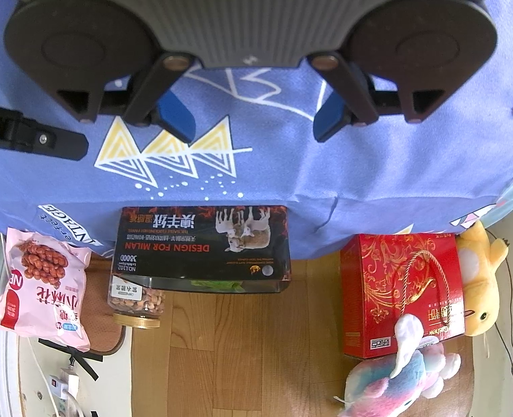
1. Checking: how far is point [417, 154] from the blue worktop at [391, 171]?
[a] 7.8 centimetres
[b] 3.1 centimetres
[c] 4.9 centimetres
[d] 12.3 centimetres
b
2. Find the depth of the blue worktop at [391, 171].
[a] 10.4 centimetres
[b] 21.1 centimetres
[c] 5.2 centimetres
b
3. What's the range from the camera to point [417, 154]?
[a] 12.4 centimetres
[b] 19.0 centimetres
b
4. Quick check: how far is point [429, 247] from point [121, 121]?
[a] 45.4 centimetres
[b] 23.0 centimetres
a
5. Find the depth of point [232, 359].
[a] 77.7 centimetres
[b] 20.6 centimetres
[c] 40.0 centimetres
c
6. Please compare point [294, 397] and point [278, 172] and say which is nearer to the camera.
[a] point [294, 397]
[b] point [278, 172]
b
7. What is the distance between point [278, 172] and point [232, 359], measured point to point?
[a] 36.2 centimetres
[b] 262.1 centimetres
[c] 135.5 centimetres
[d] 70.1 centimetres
a
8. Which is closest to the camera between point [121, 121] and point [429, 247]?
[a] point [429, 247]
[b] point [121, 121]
b
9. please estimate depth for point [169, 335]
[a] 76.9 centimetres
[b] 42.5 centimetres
b
